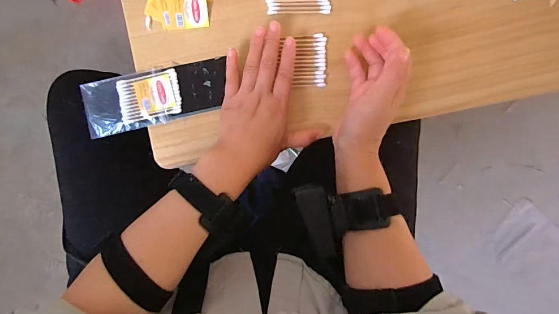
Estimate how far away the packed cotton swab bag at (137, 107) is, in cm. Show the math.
Edges: (85, 112), (179, 91)
Physical span ≈ 11.4 cm
Span in pixels = √((179 − 85)² + (112 − 91)²) = 96 px
Focal length ≈ 330 px
Depth = focal length × physical span / span in pixels = 330 × 11.4 / 96 = 39.2 cm
